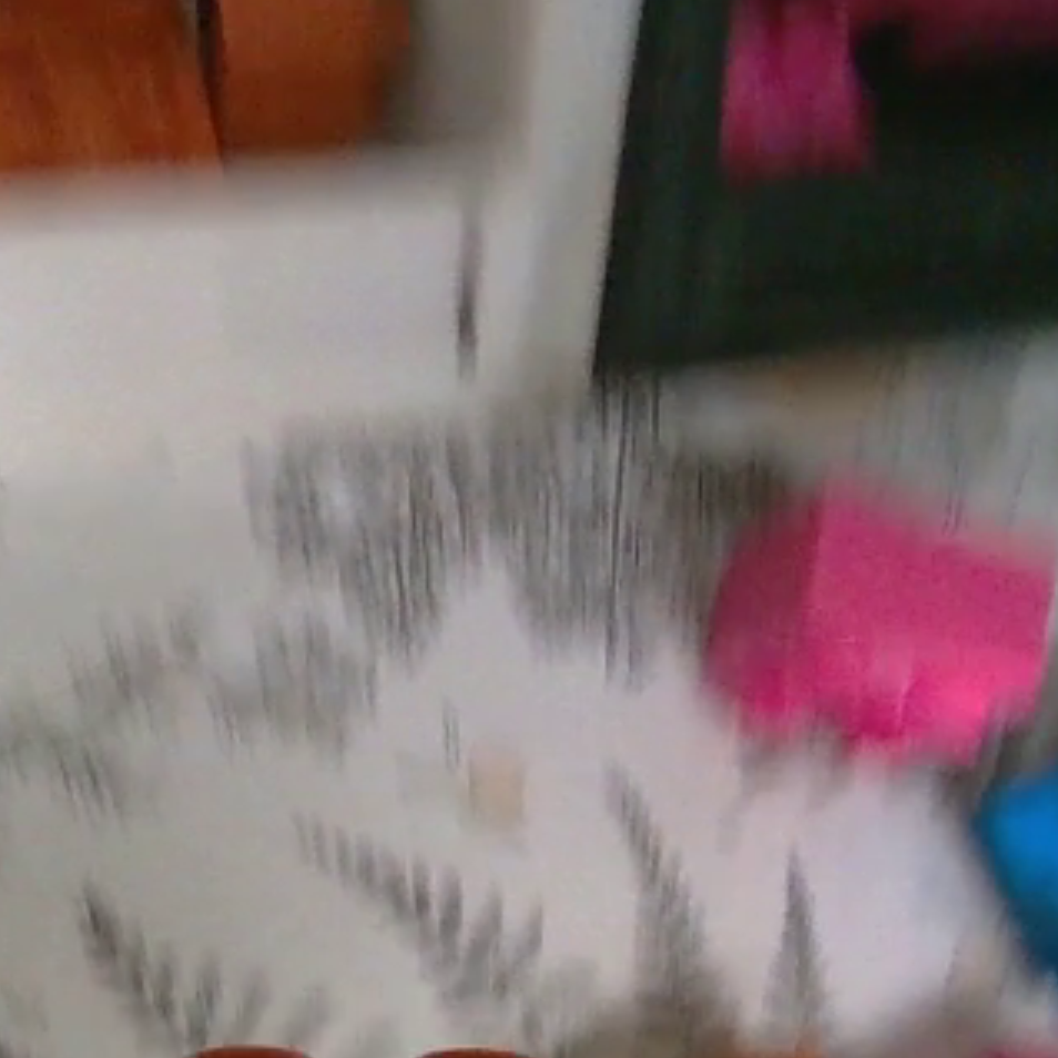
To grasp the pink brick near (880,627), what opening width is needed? Approximately 4.1 centimeters.
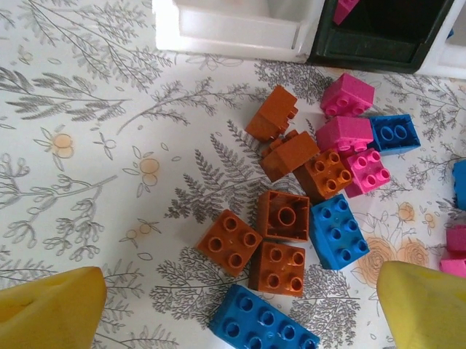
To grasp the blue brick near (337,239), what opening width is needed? Approximately 3.5 centimeters.
